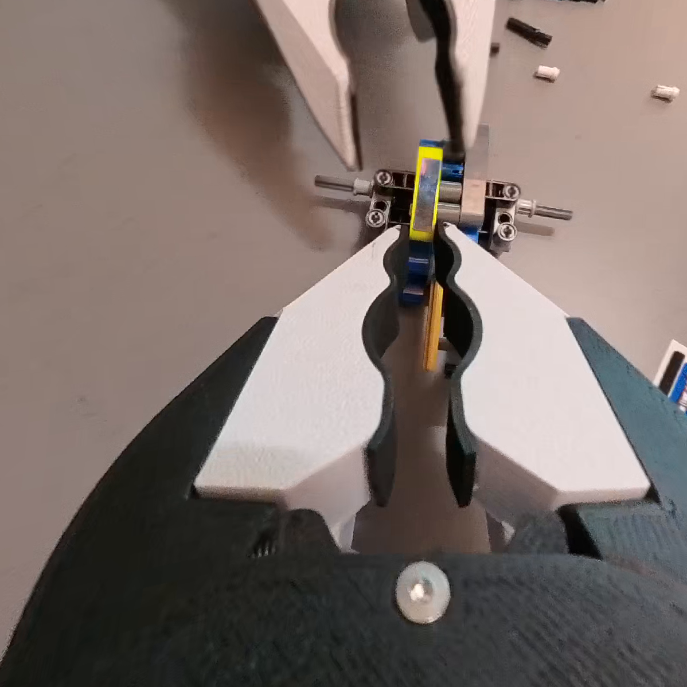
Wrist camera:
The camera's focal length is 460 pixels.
The actual distance between point 200,4 and point 382,532 is close to 24.8 cm.
Comparing point 498,315 with point 41,135, the object at greater depth is point 41,135.
Point 36,108 sits 21.3 cm from the camera.
Seen from the camera, point 126,515 lies at a depth of 7.0 cm.
Point 382,532 appears at a camera distance of 16.7 cm.
Straight-line distance, point 41,135 to point 36,108: 1.5 cm.
